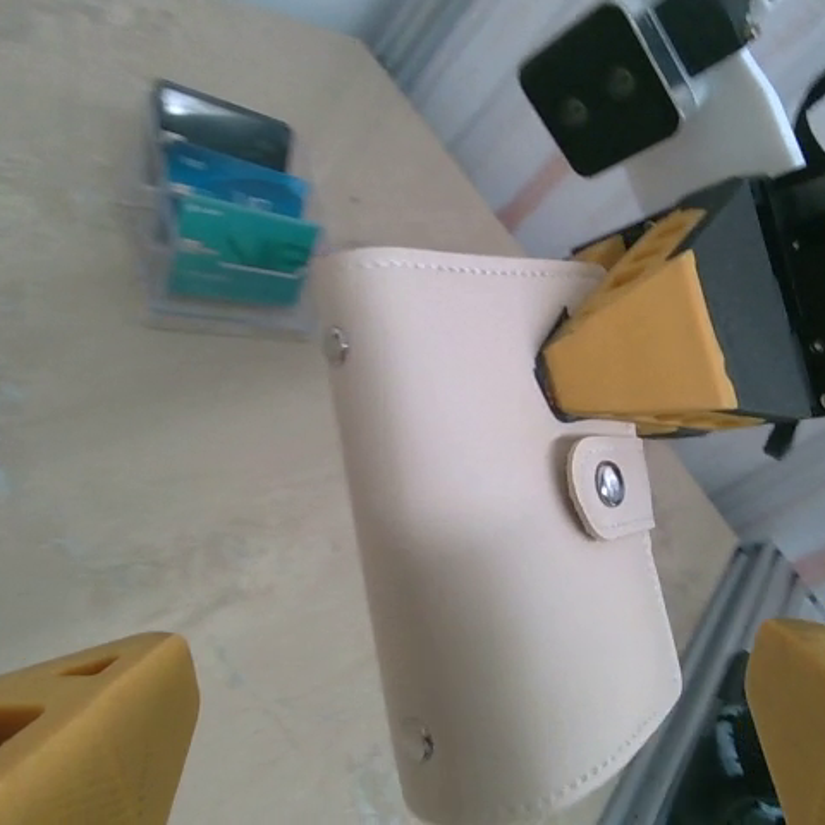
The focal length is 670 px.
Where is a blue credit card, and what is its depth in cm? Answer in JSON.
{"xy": [200, 171], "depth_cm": 37.4}
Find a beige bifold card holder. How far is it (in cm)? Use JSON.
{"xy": [506, 516], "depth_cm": 12.7}
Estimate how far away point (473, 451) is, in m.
0.127
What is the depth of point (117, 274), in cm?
36.8
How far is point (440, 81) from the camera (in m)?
0.815
